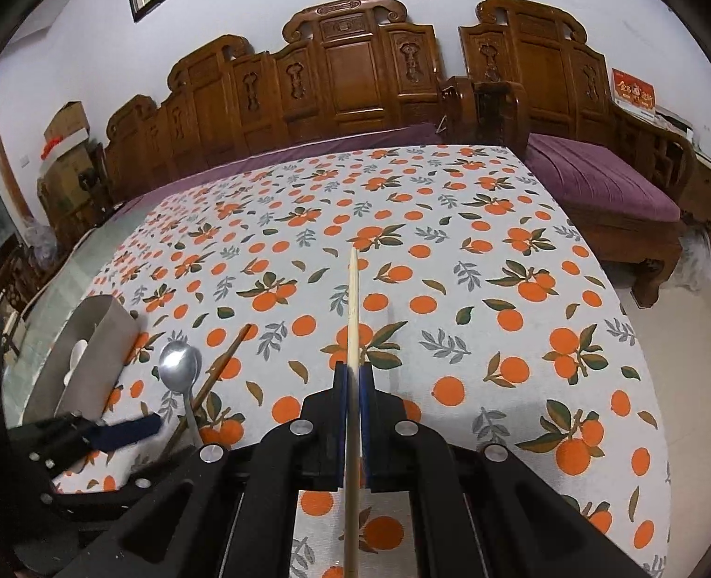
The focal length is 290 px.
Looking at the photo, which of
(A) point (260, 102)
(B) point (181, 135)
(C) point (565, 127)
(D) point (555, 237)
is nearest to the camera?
(D) point (555, 237)

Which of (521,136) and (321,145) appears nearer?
(521,136)

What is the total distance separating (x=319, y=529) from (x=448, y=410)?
107 mm

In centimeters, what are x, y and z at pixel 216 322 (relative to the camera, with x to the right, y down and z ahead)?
(-13.5, 3.2, 25.5)

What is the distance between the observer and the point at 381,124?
1.02 meters

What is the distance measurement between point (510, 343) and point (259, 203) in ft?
1.33

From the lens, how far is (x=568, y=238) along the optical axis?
25.3 cm

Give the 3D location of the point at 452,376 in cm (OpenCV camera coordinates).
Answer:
(6.5, 5.8, 17.8)

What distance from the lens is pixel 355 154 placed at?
0.52m

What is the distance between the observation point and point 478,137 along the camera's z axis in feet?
1.73

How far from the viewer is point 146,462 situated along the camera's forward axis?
154mm

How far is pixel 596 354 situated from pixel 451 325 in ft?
0.41

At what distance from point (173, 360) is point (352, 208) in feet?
0.89

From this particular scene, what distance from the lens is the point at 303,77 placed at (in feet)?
3.17

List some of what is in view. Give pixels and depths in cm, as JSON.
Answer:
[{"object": "white tablecloth", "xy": [448, 275], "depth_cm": 24.5}, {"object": "table stand carved wooden benches", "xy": [355, 79], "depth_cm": 93.9}, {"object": "pale bamboo chopstick", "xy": [353, 303], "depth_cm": 15.5}]

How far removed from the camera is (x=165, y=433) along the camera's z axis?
6.87 inches

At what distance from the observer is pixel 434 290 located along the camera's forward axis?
0.772 ft

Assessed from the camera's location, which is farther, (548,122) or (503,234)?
(548,122)
